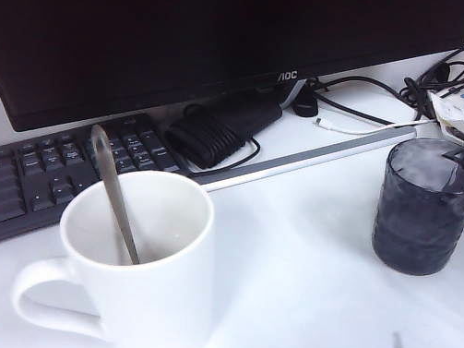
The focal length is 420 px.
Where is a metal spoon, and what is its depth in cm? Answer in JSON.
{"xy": [101, 145], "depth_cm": 24.6}
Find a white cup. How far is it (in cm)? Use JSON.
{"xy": [152, 304], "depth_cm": 23.8}
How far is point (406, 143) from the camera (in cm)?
35.4
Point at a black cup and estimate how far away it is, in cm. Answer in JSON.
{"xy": [429, 195], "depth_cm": 31.4}
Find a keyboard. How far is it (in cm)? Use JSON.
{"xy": [27, 179], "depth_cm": 40.9}
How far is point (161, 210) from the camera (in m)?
0.288
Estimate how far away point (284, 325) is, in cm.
33.5
